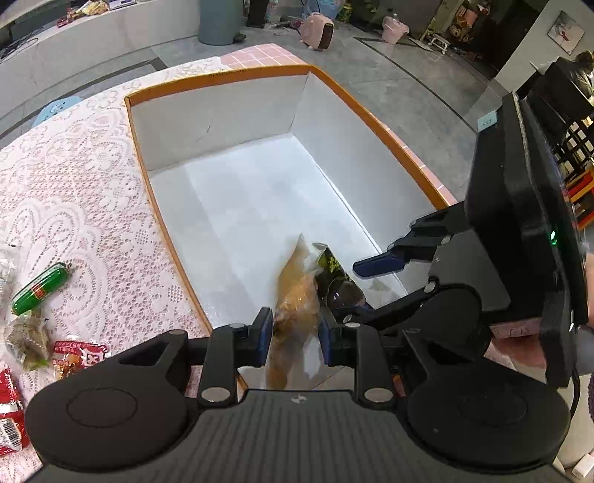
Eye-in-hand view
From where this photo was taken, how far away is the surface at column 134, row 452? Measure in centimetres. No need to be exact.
The camera is 4 cm from the surface at column 134, row 452.

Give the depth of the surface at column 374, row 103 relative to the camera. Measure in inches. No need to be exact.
Maybe 49 in.

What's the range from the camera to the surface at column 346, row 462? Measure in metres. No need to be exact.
I'd say 0.04 m.

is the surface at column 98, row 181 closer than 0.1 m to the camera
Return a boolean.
False

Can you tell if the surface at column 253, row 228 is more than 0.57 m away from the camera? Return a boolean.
False

